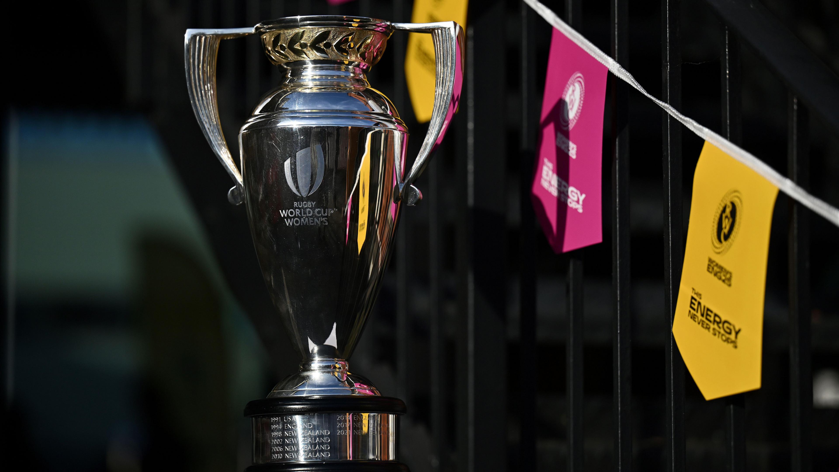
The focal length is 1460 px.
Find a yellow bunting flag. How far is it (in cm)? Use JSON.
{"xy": [723, 275], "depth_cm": 151.3}
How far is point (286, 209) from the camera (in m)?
1.60
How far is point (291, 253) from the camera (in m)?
1.61
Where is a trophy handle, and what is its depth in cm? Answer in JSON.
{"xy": [441, 95], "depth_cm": 164.5}
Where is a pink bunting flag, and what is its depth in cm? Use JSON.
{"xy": [570, 148], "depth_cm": 176.8}
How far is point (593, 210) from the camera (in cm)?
171.1
